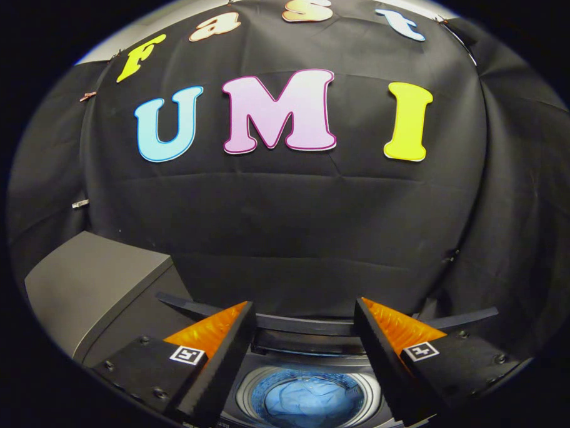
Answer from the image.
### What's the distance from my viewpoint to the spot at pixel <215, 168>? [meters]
0.659 meters

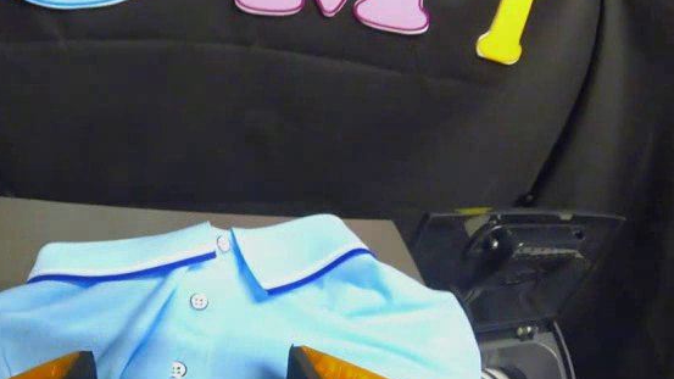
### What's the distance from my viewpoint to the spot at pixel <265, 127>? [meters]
0.744 meters

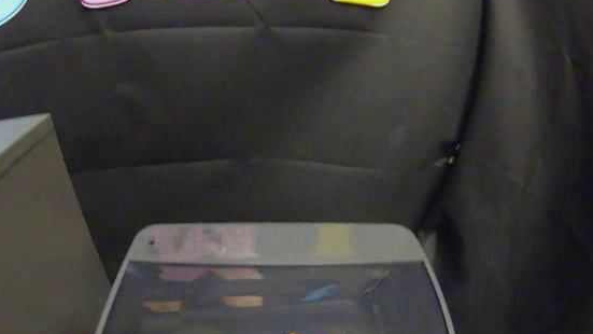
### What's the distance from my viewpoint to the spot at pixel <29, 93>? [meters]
0.617 meters

